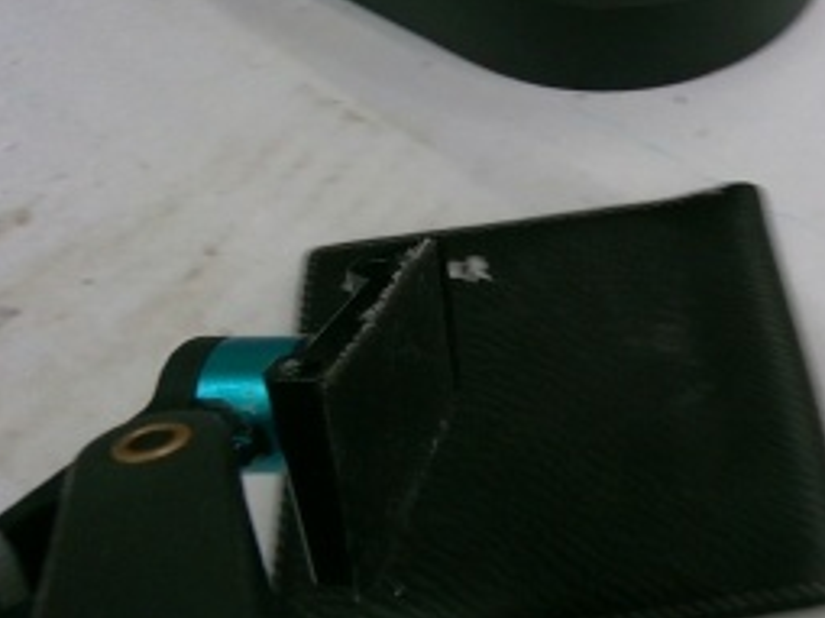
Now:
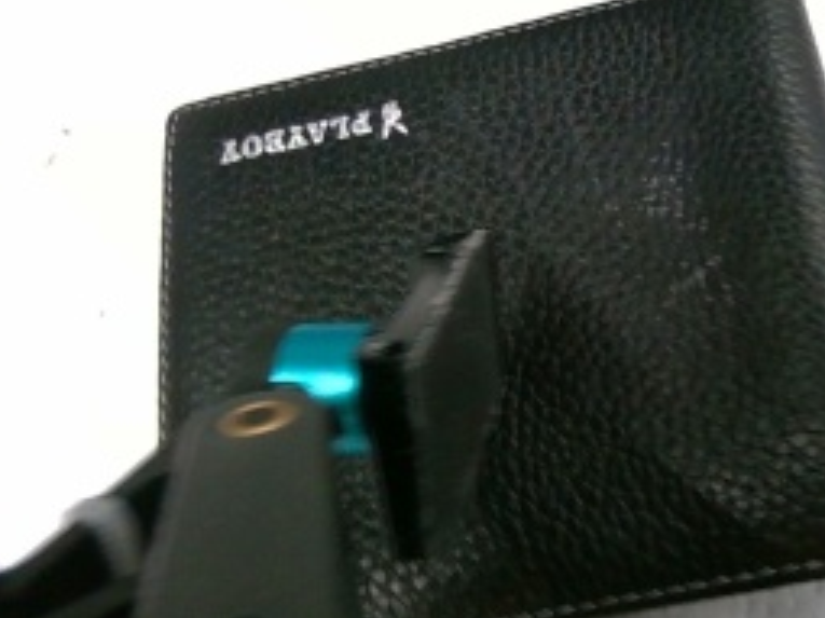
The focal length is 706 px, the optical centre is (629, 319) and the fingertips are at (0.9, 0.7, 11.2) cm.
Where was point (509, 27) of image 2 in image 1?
[568, 214]
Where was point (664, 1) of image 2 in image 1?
[675, 209]
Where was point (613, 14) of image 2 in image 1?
[640, 213]
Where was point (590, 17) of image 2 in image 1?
[626, 214]
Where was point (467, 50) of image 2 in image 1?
[536, 227]
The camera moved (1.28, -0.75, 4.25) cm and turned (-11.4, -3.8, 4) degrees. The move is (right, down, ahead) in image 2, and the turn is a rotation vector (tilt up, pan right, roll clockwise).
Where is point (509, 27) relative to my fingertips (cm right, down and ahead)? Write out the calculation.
Same point in image 1: (568, 214)
Lens distortion: small
Without the rotation = (568, 214) rotated by (11.4, 3.8, -4) degrees = (601, 68)
Disparity in x = 601 - 509 = 92 px
Pixels from centre = 601 - 629 = -28 px
Depth = (focal length × move right - pixels from centre × move ahead) / disparity = (706 × 1.28 - (-28) × 4.25) / 92 = (903.68 - (-119)) / 92 = 1022.68 / 92 = 11.1 cm
Right of the camera = (x - centre x) × depth / focal length = (509 - 629) × 11.1 / 706 = -1.9 cm
Down from the camera = (y - centre y) × depth / focal length = (27 - 319) × 11.1 / 706 = -4.6 cm
Offset = (right, down, depth) - fingertips = (-1.9, -4.6, 11.1) - (0.9, 0.7, 11.2) = (-2.8, -5.3, -0.1) cm
Between the fingers? no
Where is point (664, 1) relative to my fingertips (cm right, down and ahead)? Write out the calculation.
Same point in image 1: (675, 209)
Lens distortion: small
Without the rotation = (675, 209) rotated by (11.4, 3.8, -4) degrees = (713, 52)
Disparity in y = 52 - 1 = 51 px
Pixels from centre = 52 - 319 = -267 px
Depth = (focal length × move down - pixels from centre × move ahead) / disparity = (706 × (-0.75) - (-267) × 4.25) / 51 = (-529.5 - (-1134.75)) / 51 = 605.25 / 51 = 11.9 cm
Right of the camera = (x - centre x) × depth / focal length = (664 - 629) × 11.9 / 706 = 0.6 cm
Down from the camera = (y - centre y) × depth / focal length = (1 - 319) × 11.9 / 706 = -5.4 cm
Offset = (right, down, depth) - fingertips = (0.6, -5.4, 11.9) - (0.9, 0.7, 11.2) = (-0.3, -6.1, 0.7) cm
Between the fingers? no
